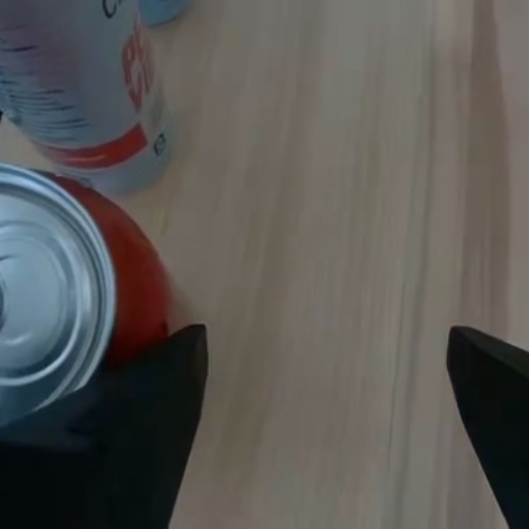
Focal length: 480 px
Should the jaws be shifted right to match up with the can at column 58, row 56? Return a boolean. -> false
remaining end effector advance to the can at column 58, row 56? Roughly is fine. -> Estimated 4 centimeters.
